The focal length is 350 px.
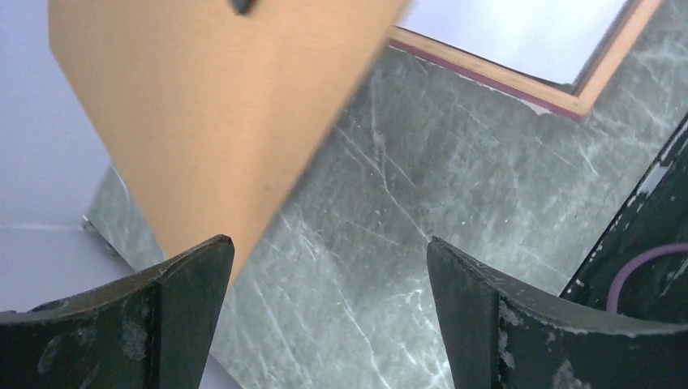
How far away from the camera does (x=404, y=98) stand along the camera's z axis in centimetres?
44.0

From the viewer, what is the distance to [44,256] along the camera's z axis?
55.0 centimetres

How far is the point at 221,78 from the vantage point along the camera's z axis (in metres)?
0.21

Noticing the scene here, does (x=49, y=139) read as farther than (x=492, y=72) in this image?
Yes

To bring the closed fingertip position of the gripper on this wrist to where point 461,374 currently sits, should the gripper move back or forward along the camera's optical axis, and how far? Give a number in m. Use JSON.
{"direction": "back", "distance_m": 0.044}

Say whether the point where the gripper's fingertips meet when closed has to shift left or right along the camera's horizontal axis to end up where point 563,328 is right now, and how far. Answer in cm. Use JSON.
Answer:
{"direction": "right", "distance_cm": 4.2}

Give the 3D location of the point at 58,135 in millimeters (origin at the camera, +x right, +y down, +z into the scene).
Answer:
(-464, -100, 565)

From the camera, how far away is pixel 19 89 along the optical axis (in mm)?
495

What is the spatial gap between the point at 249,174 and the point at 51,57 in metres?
0.50

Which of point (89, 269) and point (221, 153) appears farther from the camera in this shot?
point (89, 269)

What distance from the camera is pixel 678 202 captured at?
0.32 m

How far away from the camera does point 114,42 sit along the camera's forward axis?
0.992ft

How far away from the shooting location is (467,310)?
3.91 inches

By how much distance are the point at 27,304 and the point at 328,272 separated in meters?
0.40

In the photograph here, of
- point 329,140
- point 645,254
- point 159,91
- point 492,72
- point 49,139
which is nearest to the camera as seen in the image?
point 159,91

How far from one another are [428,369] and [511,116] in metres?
0.30

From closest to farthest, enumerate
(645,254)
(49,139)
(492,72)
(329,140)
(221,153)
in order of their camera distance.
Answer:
1. (221,153)
2. (645,254)
3. (492,72)
4. (329,140)
5. (49,139)

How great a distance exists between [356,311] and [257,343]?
15.7 centimetres

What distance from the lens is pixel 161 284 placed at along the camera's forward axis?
0.09 m

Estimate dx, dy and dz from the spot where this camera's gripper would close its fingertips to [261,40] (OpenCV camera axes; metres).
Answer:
(-0.037, -0.101, 0.037)

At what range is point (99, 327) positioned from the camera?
2.62 inches

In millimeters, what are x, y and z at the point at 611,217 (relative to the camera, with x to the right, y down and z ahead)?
(267, 21, 345)

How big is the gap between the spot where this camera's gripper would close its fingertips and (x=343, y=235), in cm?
30.5

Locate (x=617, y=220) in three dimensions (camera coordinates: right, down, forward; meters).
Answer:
(0.271, 0.023, 0.342)

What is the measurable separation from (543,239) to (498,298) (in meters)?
0.33

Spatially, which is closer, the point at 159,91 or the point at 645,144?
the point at 159,91

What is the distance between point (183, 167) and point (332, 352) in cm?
30.1
